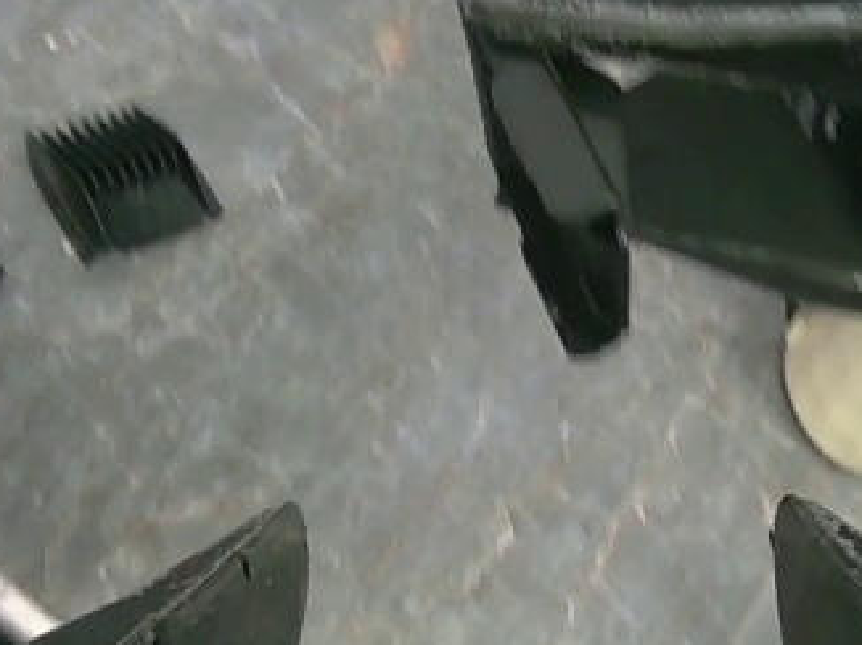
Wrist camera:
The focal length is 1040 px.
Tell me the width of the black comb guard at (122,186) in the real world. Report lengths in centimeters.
4.8 centimeters
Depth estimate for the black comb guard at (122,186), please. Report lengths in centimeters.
33.2 centimeters
